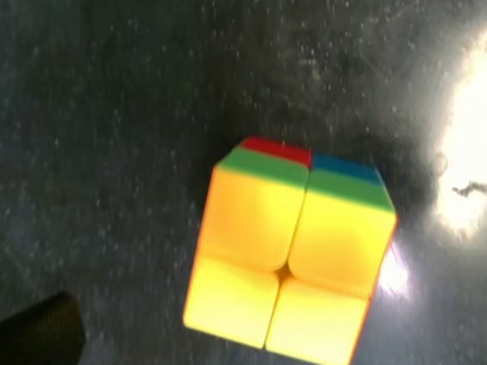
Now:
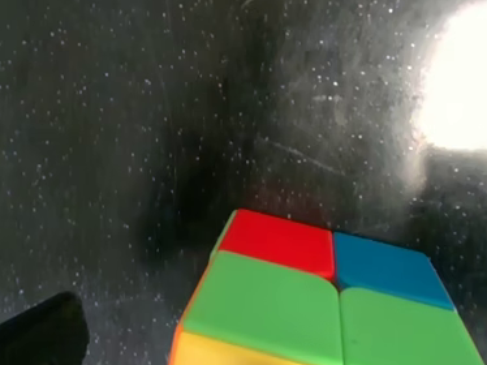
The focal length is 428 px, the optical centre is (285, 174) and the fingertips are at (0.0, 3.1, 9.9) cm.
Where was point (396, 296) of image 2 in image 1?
[346, 177]
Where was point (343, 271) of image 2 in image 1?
[315, 165]
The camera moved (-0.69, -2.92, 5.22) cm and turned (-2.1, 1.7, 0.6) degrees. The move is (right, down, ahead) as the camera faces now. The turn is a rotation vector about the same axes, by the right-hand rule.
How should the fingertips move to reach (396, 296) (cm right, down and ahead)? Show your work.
In image 1: (346, 177)
Lens distortion: small
Without the rotation = (346, 177) rotated by (2.1, -1.7, -0.6) degrees = (333, 161)
Shift in y = 161 - 296 = -135 px
Pixels from centre = 161 - 174 = -13 px
Depth = (focal length * move down - pixels from centre * move ahead) / shift = (428 * (-2.92) - (-13) * 5.22) / (-135) = (-1249.76 - (-67.86)) / (-135) = -1181.9 / (-135) = 8.8 cm
Right of the camera = (x - centre x) * depth / focal length = (396 - 285) * 8.8 / 428 = 2.3 cm
Down from the camera = (y - centre y) * depth / focal length = (296 - 174) * 8.8 / 428 = 2.5 cm
From the fingertips = (right, down, depth) - fingertips = (2.3, 2.5, 8.8) - (0.0, 3.1, 9.9) = (2.3, -0.6, -1.1) cm
Between the fingers? maybe
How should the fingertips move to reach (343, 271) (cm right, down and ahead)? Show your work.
In image 1: (315, 165)
Lens distortion: small
Without the rotation = (315, 165) rotated by (2.1, -1.7, -0.6) degrees = (302, 149)
Shift in y = 149 - 271 = -122 px
Pixels from centre = 149 - 174 = -25 px
Depth = (focal length * move down - pixels from centre * move ahead) / shift = (428 * (-2.92) - (-25) * 5.22) / (-122) = (-1249.76 - (-130.5)) / (-122) = -1119.26 / (-122) = 9.2 cm
Right of the camera = (x - centre x) * depth / focal length = (343 - 285) * 9.2 / 428 = 1.2 cm
Down from the camera = (y - centre y) * depth / focal length = (271 - 174) * 9.2 / 428 = 2.1 cm
From the fingertips = (right, down, depth) - fingertips = (1.2, 2.1, 9.2) - (0.0, 3.1, 9.9) = (1.2, -1.0, -0.7) cm
Between the fingers? maybe
